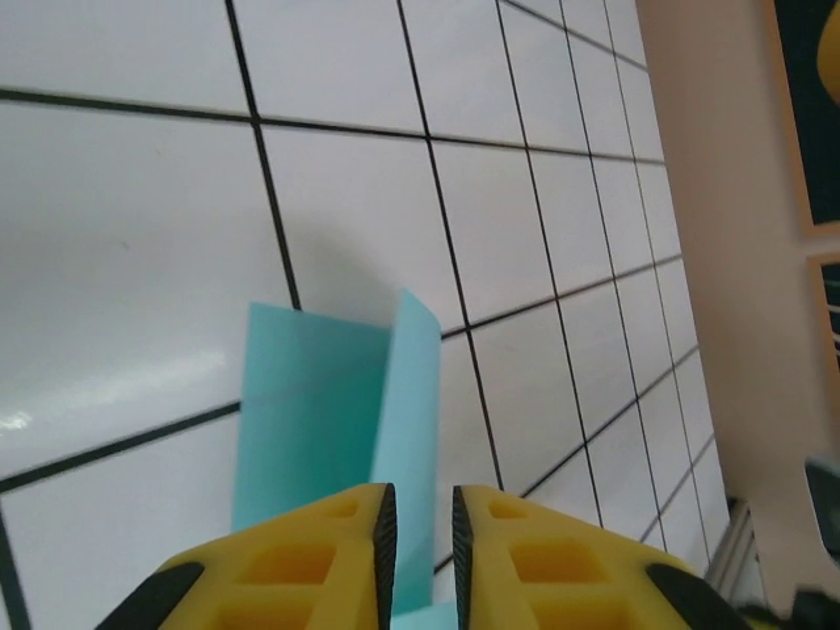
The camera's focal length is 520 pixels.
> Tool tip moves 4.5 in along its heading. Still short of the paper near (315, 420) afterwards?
nope
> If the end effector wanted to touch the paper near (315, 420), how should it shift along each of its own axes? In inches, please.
It's 1.6 in left, 2.0 in down and 3.5 in forward.
